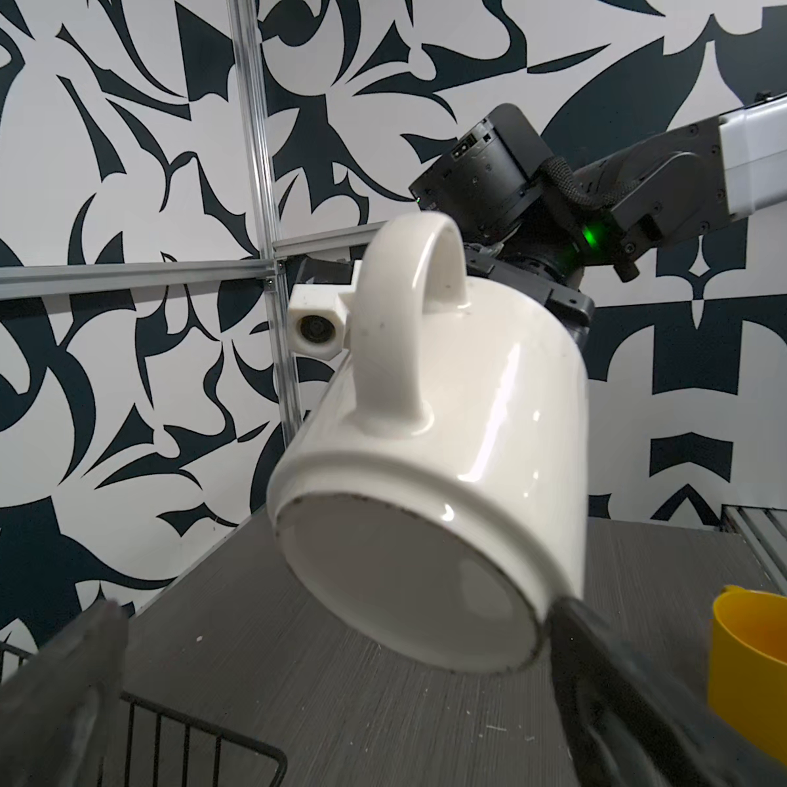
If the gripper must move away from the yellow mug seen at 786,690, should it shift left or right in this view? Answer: left
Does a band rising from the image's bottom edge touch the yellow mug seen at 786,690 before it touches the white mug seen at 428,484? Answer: yes
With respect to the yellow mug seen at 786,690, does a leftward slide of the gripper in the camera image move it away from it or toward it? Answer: away from it
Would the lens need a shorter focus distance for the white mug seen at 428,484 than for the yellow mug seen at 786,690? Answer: yes
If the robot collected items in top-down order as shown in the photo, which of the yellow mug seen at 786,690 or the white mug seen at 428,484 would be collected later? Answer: the yellow mug
